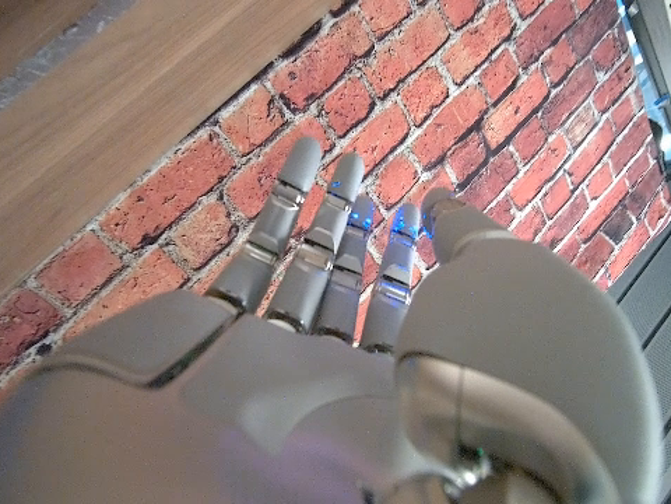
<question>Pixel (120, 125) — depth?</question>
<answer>About 30.4 centimetres</answer>
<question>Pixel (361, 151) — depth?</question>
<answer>About 52.0 centimetres</answer>
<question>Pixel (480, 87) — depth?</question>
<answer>About 57.3 centimetres</answer>
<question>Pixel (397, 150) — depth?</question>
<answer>About 53.9 centimetres</answer>
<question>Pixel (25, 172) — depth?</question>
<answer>About 25.9 centimetres</answer>
